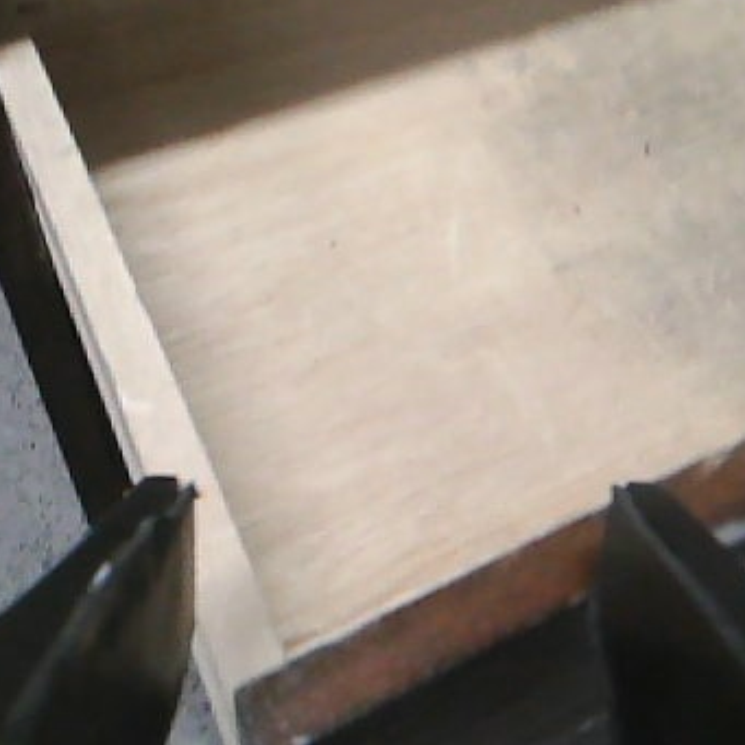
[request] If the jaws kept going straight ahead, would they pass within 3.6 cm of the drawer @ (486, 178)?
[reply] Yes
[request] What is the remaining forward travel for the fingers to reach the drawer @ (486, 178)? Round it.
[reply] That'd be 16 cm.
